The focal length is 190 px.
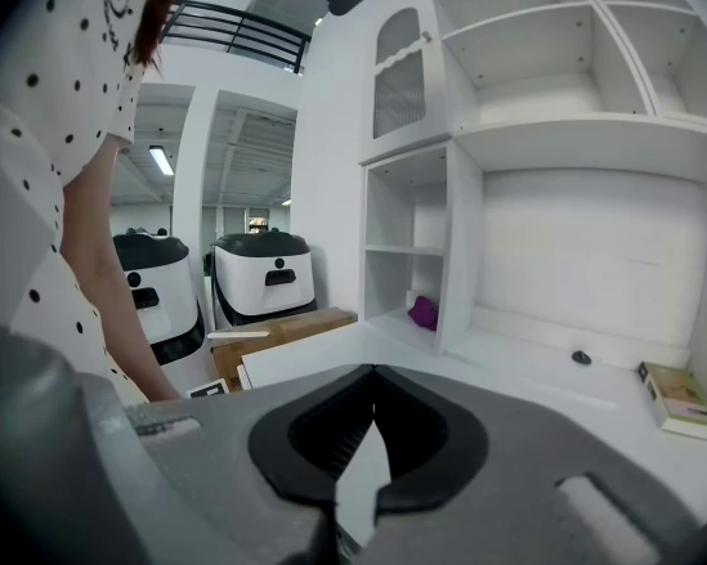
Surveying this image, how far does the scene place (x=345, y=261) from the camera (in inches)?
41.68

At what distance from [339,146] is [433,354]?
3.818 ft

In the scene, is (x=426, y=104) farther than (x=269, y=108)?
No

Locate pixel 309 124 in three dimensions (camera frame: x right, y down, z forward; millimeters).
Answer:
(-391, -1271, 1297)

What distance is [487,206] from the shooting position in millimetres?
471

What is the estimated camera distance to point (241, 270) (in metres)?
0.88

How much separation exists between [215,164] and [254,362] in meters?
3.98

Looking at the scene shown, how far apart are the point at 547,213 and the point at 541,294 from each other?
22.0 cm

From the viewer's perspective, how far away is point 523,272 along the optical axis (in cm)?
41.9

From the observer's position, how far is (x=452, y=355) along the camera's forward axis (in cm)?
41.2

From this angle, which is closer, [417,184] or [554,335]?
[554,335]

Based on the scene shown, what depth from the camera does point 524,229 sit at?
399 millimetres

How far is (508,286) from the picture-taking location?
1.509 ft

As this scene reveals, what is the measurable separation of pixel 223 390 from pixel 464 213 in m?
0.57

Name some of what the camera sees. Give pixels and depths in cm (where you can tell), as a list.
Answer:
- box stand white machines [265, 274]: 93.1 cm
- thin green book [678, 397]

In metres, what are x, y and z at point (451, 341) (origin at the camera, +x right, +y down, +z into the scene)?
(0.246, 0.155, 0.452)

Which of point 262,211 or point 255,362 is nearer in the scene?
point 255,362

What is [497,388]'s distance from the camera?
11.46 inches
